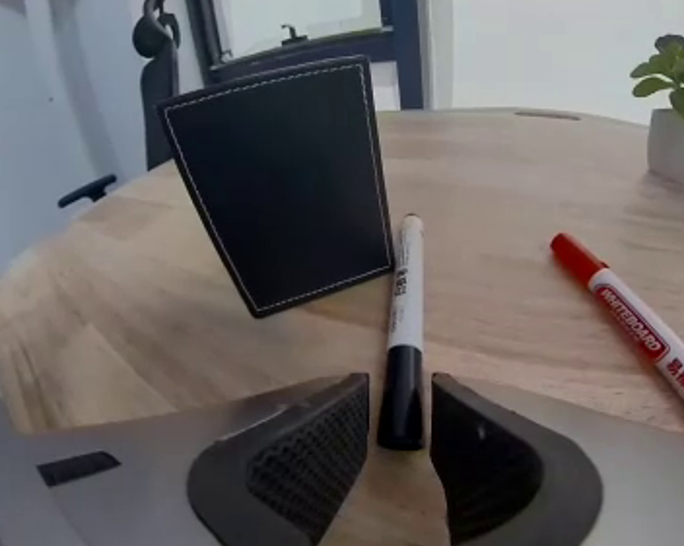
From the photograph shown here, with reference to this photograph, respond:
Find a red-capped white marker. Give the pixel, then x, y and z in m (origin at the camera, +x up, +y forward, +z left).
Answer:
[649, 339], at (-0.034, 0.085, -0.130)

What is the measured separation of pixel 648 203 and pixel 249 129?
0.299 m

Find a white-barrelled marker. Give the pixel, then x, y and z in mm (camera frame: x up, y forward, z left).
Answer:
(401, 306), at (-16, 136, -28)

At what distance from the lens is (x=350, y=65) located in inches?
3.92

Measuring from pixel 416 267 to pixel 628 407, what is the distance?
11.9 centimetres

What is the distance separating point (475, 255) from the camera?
16.9cm

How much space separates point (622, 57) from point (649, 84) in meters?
0.641

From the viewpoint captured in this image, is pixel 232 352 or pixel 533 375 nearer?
pixel 533 375

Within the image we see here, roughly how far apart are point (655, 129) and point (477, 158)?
0.653 ft

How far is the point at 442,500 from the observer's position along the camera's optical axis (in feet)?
0.276

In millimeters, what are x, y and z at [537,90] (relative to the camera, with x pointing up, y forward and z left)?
(515, 612, -541)

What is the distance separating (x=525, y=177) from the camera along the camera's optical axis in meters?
0.229

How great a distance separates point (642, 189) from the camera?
176mm

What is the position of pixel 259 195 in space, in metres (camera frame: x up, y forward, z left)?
(0.033, 0.124, 0.036)

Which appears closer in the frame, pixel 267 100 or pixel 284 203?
pixel 267 100

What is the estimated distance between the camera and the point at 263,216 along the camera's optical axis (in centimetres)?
13.0

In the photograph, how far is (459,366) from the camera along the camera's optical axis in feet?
0.391

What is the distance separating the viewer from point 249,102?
0.100m

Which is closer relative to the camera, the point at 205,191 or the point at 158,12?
the point at 205,191
